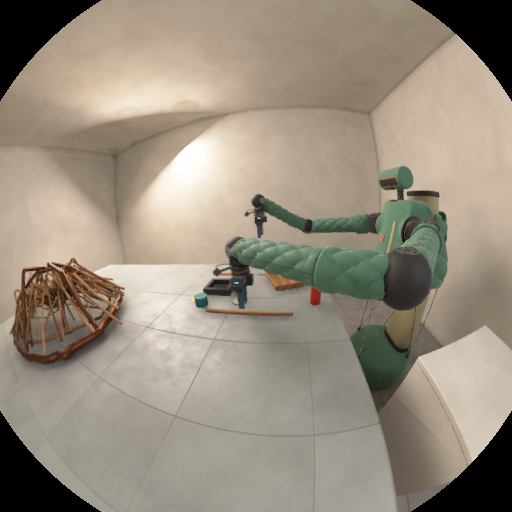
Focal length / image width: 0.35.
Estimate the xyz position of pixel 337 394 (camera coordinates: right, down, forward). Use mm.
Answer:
(190, 323, 303)

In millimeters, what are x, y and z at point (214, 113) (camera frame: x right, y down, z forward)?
(-614, -2110, 2036)

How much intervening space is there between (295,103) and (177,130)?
1878 mm

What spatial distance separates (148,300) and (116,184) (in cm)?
332.7

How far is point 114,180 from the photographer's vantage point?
261.7 cm

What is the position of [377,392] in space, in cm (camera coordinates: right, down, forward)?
(80.5, 90.4, 75.3)

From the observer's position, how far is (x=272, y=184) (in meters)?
2.328

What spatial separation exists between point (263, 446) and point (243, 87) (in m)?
2.664

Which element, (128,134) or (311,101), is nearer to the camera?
(311,101)

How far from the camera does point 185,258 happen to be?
2.828m

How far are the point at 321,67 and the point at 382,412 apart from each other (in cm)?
264.1

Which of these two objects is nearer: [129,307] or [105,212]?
[129,307]

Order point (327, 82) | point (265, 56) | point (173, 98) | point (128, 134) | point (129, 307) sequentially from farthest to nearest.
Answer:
1. point (128, 134)
2. point (173, 98)
3. point (327, 82)
4. point (265, 56)
5. point (129, 307)

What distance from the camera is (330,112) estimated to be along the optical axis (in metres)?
1.880

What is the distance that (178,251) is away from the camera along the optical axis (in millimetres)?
2813

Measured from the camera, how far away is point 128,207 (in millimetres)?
2737

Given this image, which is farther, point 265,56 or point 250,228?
point 250,228

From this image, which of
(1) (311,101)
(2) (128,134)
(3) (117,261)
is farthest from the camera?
(3) (117,261)

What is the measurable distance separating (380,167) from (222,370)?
9.606 feet

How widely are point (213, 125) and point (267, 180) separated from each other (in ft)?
4.060

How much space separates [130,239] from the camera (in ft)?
9.557

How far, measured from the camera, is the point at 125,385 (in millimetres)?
313

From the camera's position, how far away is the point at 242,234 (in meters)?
2.583
